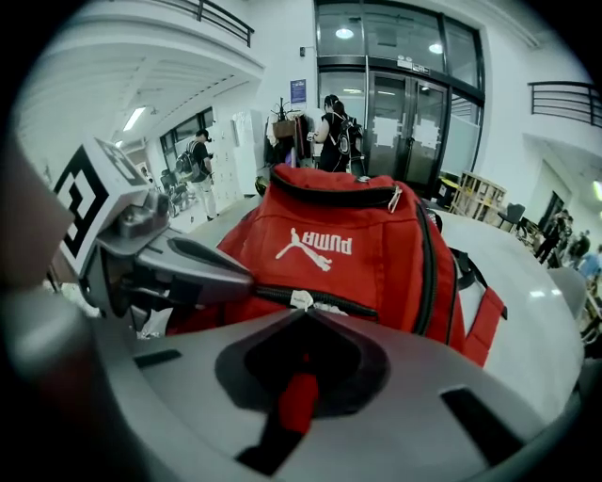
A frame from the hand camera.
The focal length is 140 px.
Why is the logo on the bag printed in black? The logo on the bag is actually white, not black.
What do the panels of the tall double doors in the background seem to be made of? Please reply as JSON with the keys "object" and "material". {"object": "double door panels", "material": "glass"}
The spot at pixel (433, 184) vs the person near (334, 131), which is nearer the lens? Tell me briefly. The person near (334, 131).
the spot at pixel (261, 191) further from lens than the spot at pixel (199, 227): Yes.
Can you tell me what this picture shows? A fisheye view past a gray gripper shows a red Puma bag on a white table in a bright indoor space, with several people and tall dark-framed doors in the background.
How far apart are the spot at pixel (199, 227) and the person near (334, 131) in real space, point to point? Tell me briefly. Roughly 2.53 m.
